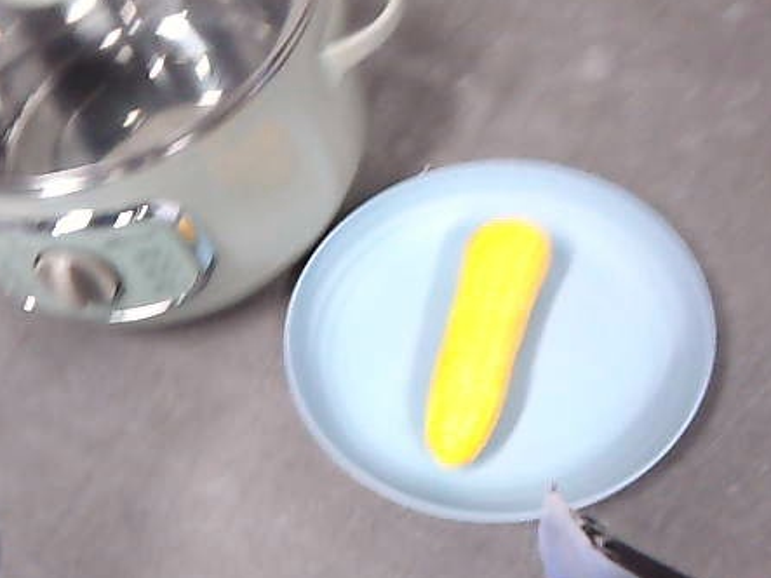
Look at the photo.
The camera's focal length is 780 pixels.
After turning the image 90 degrees clockwise, is the corn below or above the steamer?
A: above B: below
Answer:
B: below
Tearing strips off a print of this image starting at its top, which of the corn or the steamer is torn away first?
A: the corn B: the steamer
Answer:
B: the steamer
In a swap of the corn and the steamer, is the corn's trip across the image toward the left or right?
A: right B: left
Answer:
B: left
